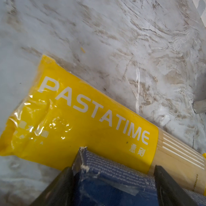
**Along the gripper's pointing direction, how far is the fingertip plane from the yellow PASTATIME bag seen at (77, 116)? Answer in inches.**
1.4in forward.

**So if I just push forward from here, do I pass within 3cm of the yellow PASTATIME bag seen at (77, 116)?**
no

